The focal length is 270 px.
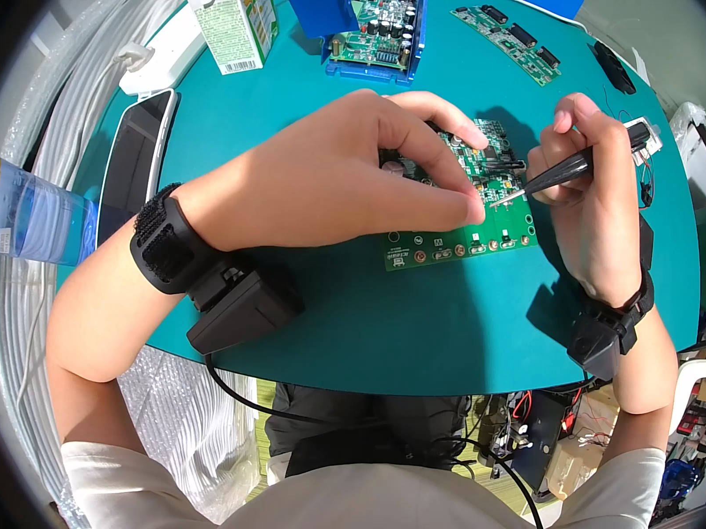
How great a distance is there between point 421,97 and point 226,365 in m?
0.209

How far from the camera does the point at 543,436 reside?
0.609m

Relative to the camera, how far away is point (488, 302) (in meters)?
0.169

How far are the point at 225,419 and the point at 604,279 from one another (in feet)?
2.897

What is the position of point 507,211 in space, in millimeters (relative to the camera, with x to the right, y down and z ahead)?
(101, -35, 157)

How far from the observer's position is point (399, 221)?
0.105 meters

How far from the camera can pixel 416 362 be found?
0.535ft

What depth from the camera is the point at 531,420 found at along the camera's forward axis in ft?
2.300

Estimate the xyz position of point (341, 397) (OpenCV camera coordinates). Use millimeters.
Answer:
(-24, 232, 434)

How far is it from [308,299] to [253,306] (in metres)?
0.047

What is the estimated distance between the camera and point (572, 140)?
0.339ft

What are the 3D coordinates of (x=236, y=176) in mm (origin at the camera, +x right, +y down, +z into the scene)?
(-46, -34, 95)

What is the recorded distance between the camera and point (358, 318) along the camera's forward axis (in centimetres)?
16.5

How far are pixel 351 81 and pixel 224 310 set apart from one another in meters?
0.192

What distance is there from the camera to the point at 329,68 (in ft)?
0.586

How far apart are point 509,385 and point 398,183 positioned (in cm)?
16.8

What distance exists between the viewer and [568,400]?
55.3cm
